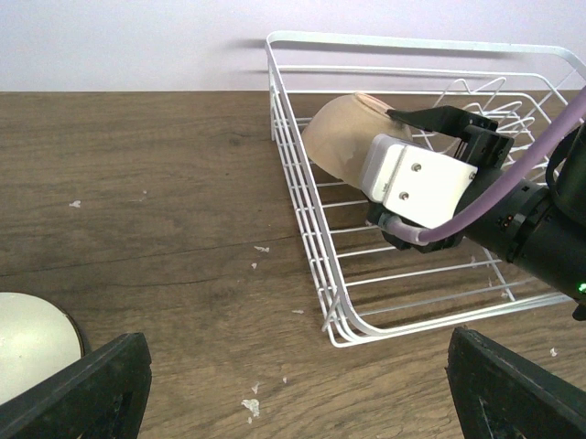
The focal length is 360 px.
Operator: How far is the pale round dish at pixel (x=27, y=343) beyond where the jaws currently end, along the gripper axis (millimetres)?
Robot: 101 mm
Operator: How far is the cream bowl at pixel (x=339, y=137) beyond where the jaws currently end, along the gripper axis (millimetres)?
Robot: 236 mm
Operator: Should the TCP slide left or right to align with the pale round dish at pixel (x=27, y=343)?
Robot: left
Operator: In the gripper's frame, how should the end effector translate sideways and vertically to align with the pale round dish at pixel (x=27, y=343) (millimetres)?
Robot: left by 173 mm; down by 94 mm
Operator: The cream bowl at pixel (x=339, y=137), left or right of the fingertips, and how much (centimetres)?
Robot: right by 3.5 cm
